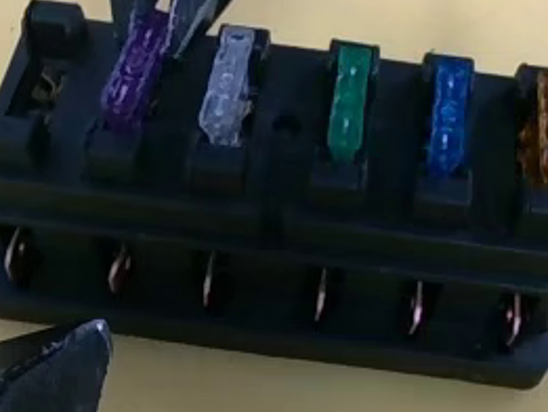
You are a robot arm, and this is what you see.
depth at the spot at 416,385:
13.9 centimeters
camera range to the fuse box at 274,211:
12.3 centimeters
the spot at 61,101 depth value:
13.2 centimeters
